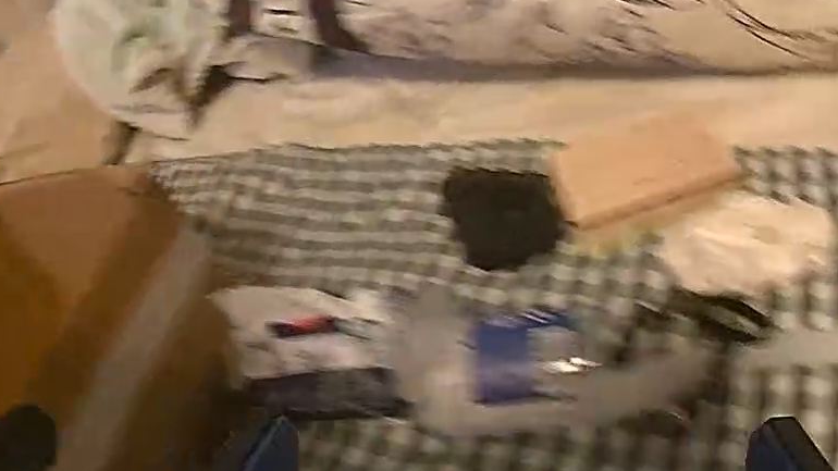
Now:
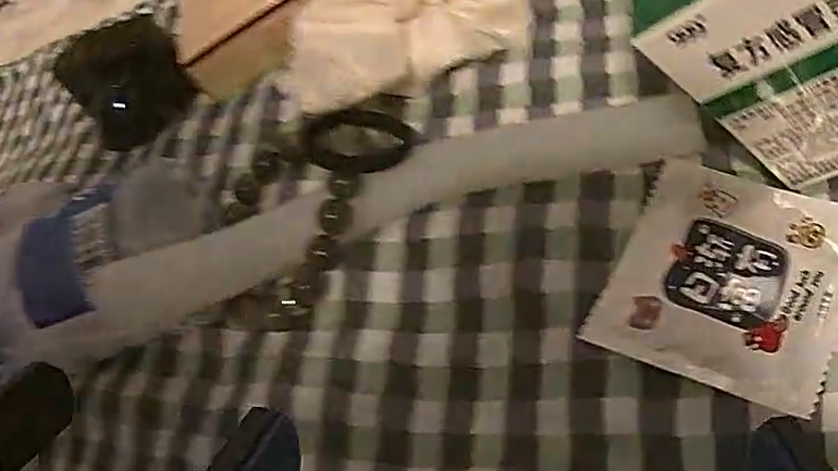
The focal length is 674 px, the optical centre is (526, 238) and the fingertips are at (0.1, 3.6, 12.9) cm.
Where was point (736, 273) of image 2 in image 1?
out of view
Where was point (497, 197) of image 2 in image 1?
[813, 371]
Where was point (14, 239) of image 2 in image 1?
[458, 334]
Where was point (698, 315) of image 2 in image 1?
out of view
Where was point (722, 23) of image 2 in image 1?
out of view
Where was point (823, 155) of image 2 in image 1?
out of view
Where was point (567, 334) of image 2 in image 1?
out of view
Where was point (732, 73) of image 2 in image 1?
out of view
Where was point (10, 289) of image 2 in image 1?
[451, 371]
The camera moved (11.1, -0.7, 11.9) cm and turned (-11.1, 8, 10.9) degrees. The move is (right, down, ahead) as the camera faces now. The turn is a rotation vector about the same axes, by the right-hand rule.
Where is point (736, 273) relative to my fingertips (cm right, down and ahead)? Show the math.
In image 1: out of view, so can't triangulate
Estimated depth ≈ 17.4 cm
Right of the camera ≈ 5.6 cm
Down from the camera ≈ 1.0 cm
From the fingertips = (right, down, depth) − fingertips = (5.6, 1.0, 17.4) − (0.1, 3.6, 12.9) = (5.5, -2.6, 4.5) cm
Between the fingers? no
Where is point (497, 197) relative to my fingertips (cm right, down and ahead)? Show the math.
In image 1: (813, 371)
Lens distortion: too large to triangulate
Estimated depth ≈ 20.9 cm
Right of the camera = (x − centre x) × depth / focal length = (497 − 526) × 20.9 / 674 = -0.9 cm
Down from the camera = (y − centre y) × depth / focal length = (197 − 238) × 20.9 / 674 = -1.3 cm
From the fingertips = (right, down, depth) − fingertips = (-0.9, -1.3, 20.9) − (0.1, 3.6, 12.9) = (-1.0, -4.9, 8.0) cm
Between the fingers? no
